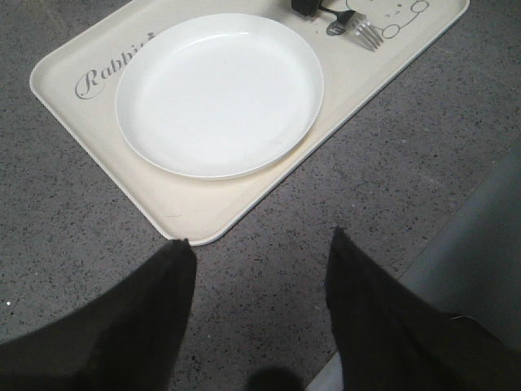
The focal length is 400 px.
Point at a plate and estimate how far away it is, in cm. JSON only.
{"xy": [220, 95], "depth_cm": 36.9}
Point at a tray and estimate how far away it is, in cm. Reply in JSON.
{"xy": [75, 79], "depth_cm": 39.9}
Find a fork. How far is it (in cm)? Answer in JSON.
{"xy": [350, 20], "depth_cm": 40.2}
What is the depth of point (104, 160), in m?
0.343
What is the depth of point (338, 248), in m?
0.113
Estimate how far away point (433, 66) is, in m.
0.368
